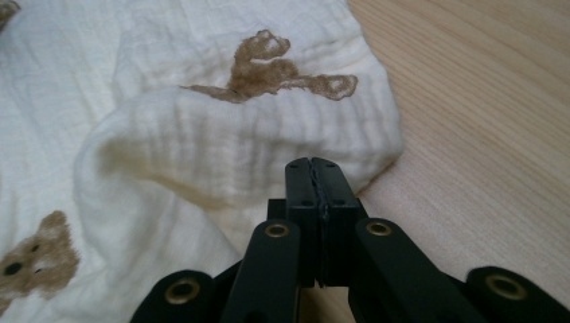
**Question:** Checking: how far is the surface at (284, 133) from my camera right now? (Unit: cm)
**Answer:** 10.5 centimeters

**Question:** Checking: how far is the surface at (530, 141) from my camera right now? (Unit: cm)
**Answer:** 11.5 centimeters

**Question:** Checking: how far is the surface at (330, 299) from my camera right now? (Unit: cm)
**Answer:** 10.1 centimeters

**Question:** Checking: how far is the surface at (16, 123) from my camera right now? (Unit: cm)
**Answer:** 15.2 centimeters

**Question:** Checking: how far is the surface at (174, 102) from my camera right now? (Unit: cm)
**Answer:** 11.2 centimeters

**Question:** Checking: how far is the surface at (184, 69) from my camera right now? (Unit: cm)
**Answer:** 13.7 centimeters

